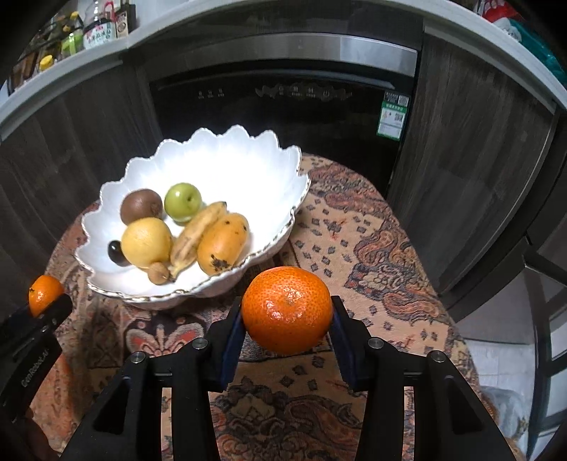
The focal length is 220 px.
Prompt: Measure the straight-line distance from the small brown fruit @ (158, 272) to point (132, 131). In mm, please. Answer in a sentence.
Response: Taking depth into account, the small brown fruit @ (158, 272) and point (132, 131) are 502 mm apart.

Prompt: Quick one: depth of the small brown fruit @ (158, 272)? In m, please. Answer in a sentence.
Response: The camera is separated from the small brown fruit @ (158, 272) by 0.187 m.

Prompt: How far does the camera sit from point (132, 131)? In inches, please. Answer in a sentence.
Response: Point (132, 131) is at a depth of 16.7 in.

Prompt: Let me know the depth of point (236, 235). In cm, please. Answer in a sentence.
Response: Relative to the camera, point (236, 235) sits at a depth of 19.0 cm.

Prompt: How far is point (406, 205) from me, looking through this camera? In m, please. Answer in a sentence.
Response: The distance from the camera to point (406, 205) is 0.426 m.

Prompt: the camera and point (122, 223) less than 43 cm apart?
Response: yes

